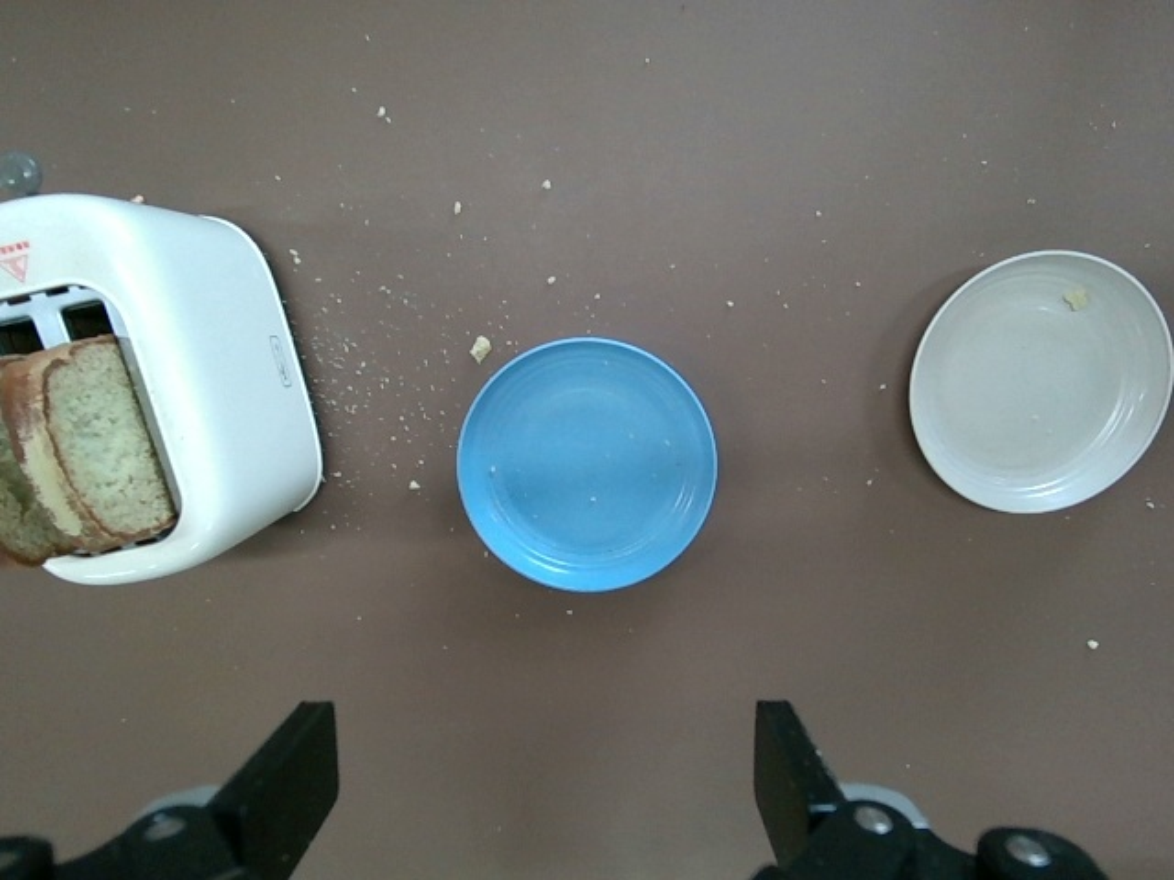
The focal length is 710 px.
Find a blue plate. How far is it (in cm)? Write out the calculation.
Pixel: (584, 450)
Opposite edges: (457, 464), (716, 464)
Apparent size = 716 − 457 = 259 px
Physical size ≈ 19.7 cm
Depth = focal length × physical size ÷ apparent size = 710 × 19.7 ÷ 259 = 54.0 cm
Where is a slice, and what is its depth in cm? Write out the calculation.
Pixel: (70, 411)
Opposite edges: (50, 348), (116, 545)
Apparent size = √((116 − 50)² + (545 − 348)²) = 208 px
Physical size ≈ 11.2 cm
Depth = focal length × physical size ÷ apparent size = 710 × 11.2 ÷ 208 = 38.2 cm
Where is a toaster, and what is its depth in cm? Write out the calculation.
Pixel: (173, 283)
Opposite edges: (120, 201), (194, 563)
Apparent size = √((194 − 120)² + (563 − 201)²) = 369 px
Physical size ≈ 21.0 cm
Depth = focal length × physical size ÷ apparent size = 710 × 21.0 ÷ 369 = 40.4 cm
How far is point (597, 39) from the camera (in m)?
0.51
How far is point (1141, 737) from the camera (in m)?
0.60
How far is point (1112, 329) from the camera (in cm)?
52.3
